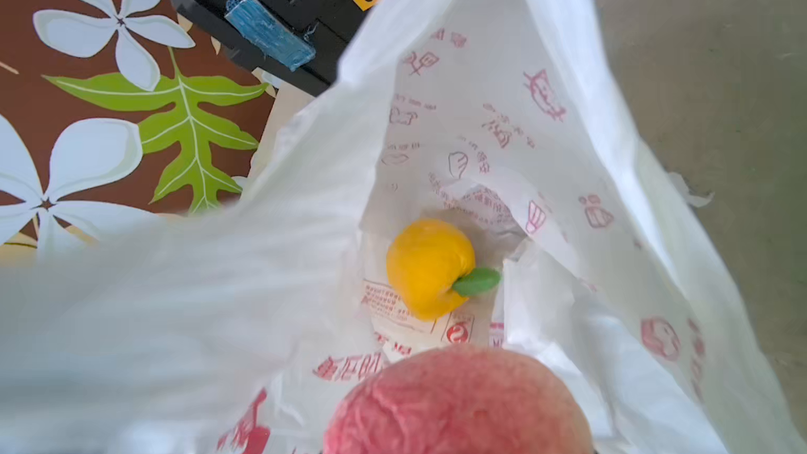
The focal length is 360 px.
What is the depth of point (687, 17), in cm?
22.5
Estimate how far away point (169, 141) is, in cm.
50.0
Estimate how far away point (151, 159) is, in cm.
49.0
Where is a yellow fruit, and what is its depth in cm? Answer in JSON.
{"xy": [430, 267], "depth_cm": 23.7}
